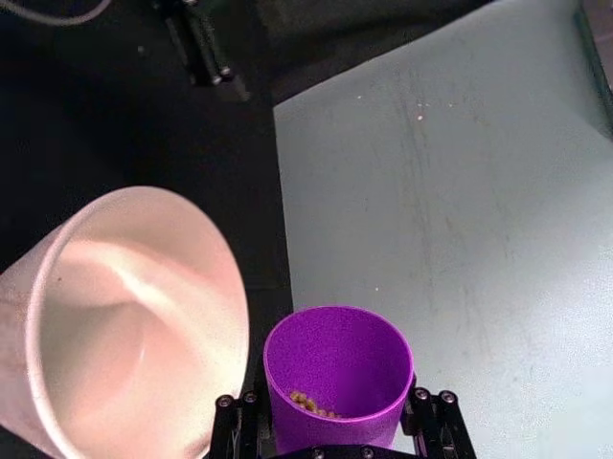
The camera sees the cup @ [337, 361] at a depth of 16.3 centimeters.
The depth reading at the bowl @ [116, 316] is 23.1 centimeters.
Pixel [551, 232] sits 63.3 centimeters from the camera.
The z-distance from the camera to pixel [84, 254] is 20.7 centimeters.
